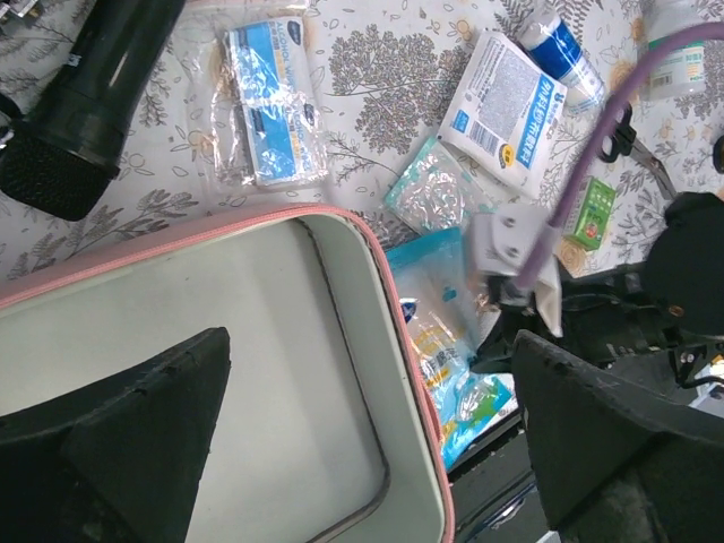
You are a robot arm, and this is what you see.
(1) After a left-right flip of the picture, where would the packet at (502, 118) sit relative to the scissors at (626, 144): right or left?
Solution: right
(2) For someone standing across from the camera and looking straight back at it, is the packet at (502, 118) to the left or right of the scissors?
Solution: right
